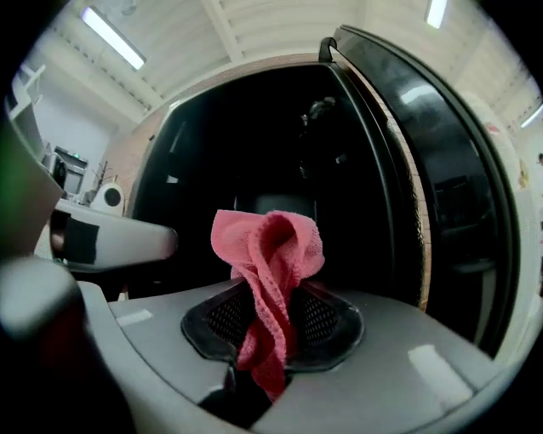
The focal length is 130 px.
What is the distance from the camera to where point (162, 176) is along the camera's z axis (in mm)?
198

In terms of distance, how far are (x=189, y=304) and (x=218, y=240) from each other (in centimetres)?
5.7

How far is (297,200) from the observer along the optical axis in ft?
1.333

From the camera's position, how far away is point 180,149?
8.98 inches

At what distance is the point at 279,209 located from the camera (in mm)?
419

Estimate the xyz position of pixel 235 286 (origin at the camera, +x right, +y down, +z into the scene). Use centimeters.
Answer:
(-2.3, 4.4, 7.4)

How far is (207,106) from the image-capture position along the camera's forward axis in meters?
0.197

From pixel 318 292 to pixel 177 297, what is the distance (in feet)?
0.247

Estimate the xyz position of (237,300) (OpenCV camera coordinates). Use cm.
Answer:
(-2.2, 5.4, 7.3)

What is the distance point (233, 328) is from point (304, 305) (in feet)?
0.161

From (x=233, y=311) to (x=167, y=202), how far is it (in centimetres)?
24.7

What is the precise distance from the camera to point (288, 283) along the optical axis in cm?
8.1

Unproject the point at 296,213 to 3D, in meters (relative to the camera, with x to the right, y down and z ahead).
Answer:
(0.080, -0.012, 0.403)

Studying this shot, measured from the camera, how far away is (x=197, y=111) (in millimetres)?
204

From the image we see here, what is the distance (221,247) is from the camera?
0.098 metres

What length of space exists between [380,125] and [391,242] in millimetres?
101

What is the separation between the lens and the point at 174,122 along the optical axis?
0.200 metres
